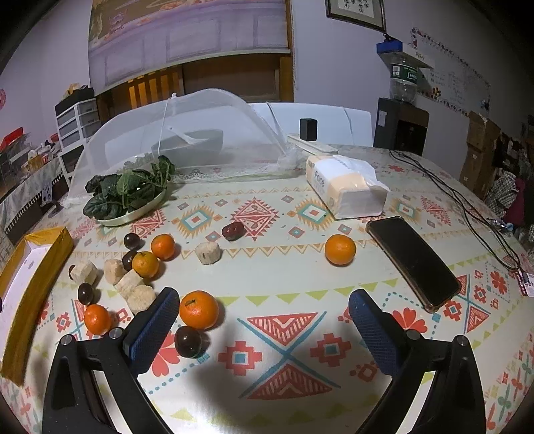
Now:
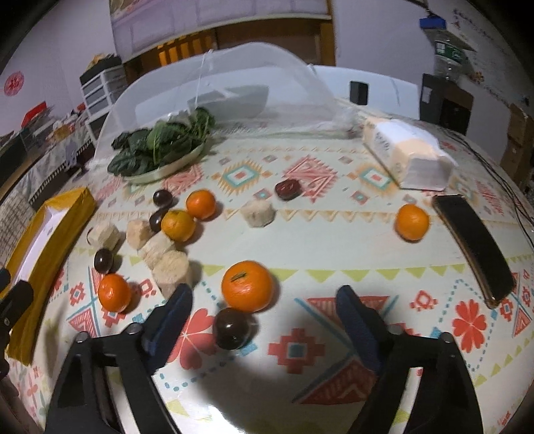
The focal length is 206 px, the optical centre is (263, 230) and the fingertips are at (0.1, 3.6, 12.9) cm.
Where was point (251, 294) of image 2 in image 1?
[200, 315]
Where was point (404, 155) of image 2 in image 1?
[335, 190]
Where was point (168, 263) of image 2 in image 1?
[139, 294]
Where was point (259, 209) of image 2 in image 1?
[208, 250]
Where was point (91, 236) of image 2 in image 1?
[74, 272]
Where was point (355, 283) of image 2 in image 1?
[287, 304]
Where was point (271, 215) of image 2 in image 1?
[219, 254]
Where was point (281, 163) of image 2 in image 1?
[230, 207]
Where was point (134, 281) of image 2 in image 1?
[112, 311]
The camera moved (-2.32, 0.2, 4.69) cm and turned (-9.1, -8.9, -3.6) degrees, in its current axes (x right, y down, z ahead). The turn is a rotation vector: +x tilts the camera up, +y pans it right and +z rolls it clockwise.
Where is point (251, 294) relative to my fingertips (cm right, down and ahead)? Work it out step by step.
Match in image 1: (200, 315)
Lens distortion: too large to triangulate
Depth by eye ≈ 12.3 cm
Right of the camera = (x − centre x) × depth / focal length = (251 − 263) × 12.3 / 206 = -0.7 cm
Down from the camera = (y − centre y) × depth / focal length = (294 − 230) × 12.3 / 206 = 3.8 cm
Offset = (right, down, depth) − fingertips = (-0.7, 3.8, 12.3) − (0.1, 3.6, 12.9) = (-0.8, 0.2, -0.6) cm
Between the fingers? yes
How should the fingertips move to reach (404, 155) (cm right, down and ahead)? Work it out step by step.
Match in image 1: (335, 190)
Lens distortion: too large to triangulate
Depth by eye ≈ 19.0 cm
Right of the camera ≈ 16.6 cm
Down from the camera ≈ -9.0 cm
Offset = (right, down, depth) − fingertips = (16.6, -9.0, 19.0) − (0.1, 3.6, 12.9) = (16.5, -12.6, 6.1) cm
Between the fingers? no
